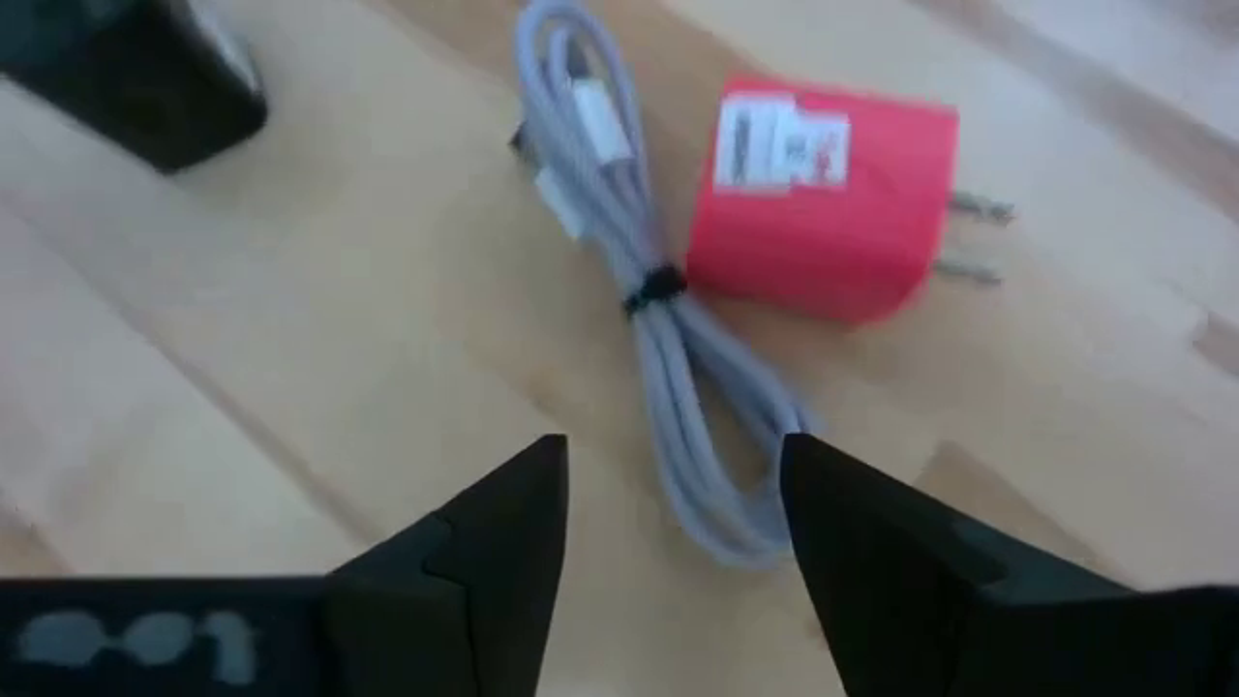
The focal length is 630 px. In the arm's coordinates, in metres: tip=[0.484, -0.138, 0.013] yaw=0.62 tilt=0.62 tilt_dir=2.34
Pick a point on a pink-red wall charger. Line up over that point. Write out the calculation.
Pink-red wall charger: pixel (833, 173)
Spot straight below the gripper: (682, 467)
Offset right in the image ≈ 0.025 m
Offset up in the image ≈ 0.041 m
Image right, in the arm's axes = (cos(yaw), sin(yaw)) = (cos(0.62), sin(0.62)) = (0.814, 0.581)
Image up, in the arm's axes = (-sin(yaw), cos(yaw)) = (-0.581, 0.814)
Move = offset right × image right + offset up × image up = 0.025 × (0.814, 0.581) + 0.041 × (-0.581, 0.814) = (-0.003, 0.048) m
New position = tip + move = (0.484, -0.138) + (-0.003, 0.048) = (0.481, -0.090) m
Length of the move = √((-0.003)² + 0.048²) = 0.048 m
Lined up already (within 0.02 m)? 0.048 ≥ 0.02, so no
